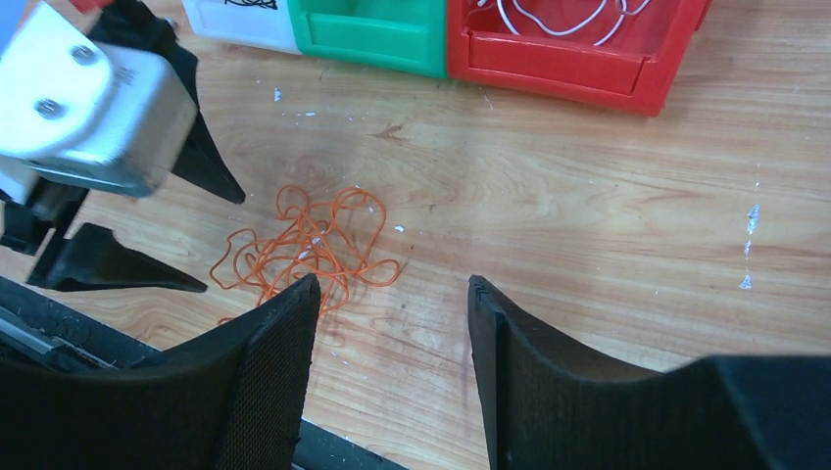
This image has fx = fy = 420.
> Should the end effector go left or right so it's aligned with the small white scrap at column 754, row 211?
right
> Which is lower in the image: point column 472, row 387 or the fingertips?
point column 472, row 387
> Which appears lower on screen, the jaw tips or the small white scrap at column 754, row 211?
the jaw tips
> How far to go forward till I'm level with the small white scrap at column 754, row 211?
0.062 meters
